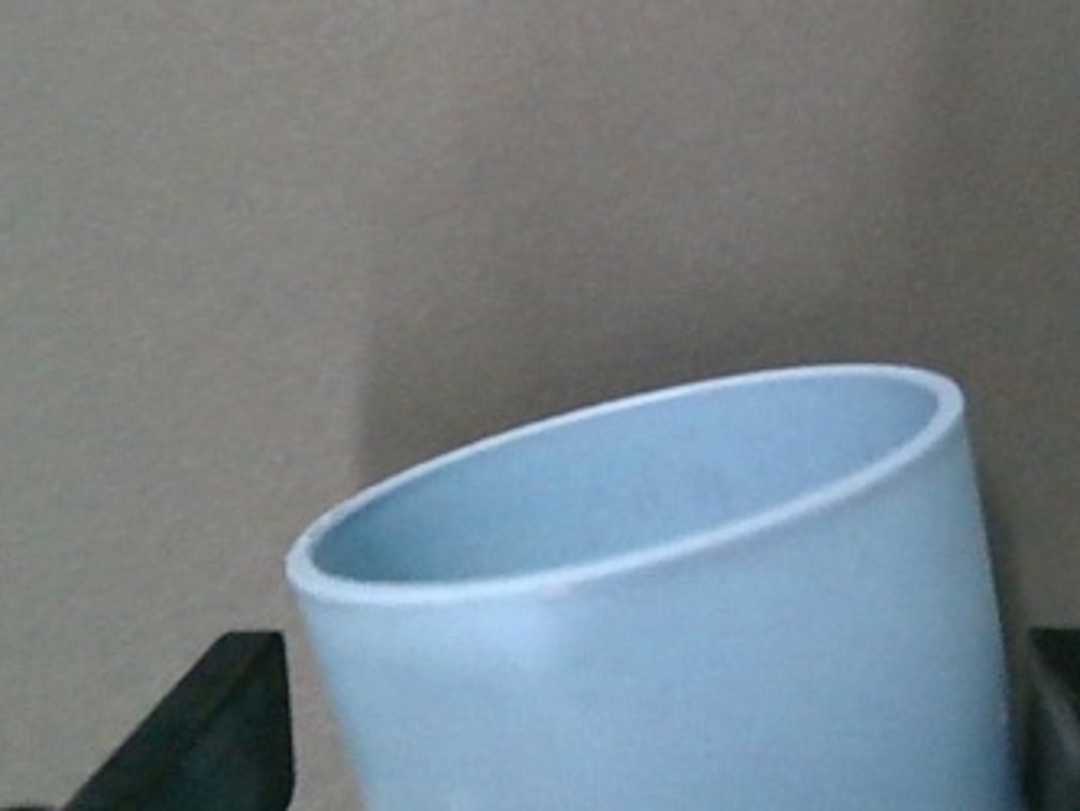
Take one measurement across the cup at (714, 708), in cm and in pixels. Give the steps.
True size ≈ 7.5 cm
Edges: (352, 761), (1004, 667)
Apparent size = √((1004 - 352)² + (761 - 667)²) = 659 px
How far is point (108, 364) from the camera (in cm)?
18.5
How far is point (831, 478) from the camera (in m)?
0.171
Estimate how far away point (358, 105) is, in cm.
18.6
